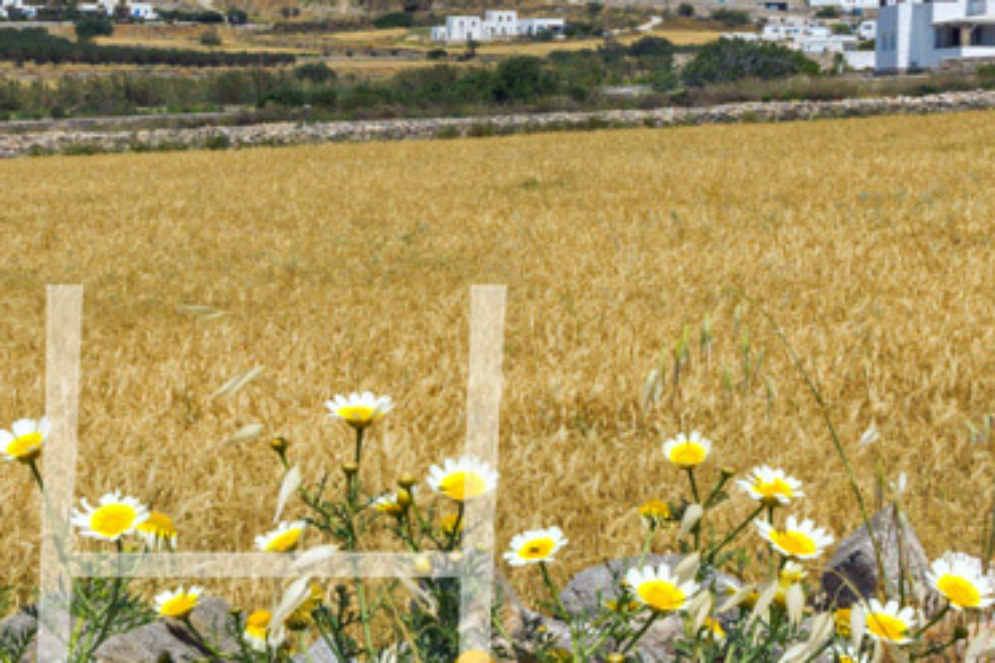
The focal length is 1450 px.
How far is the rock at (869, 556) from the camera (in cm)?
388.8
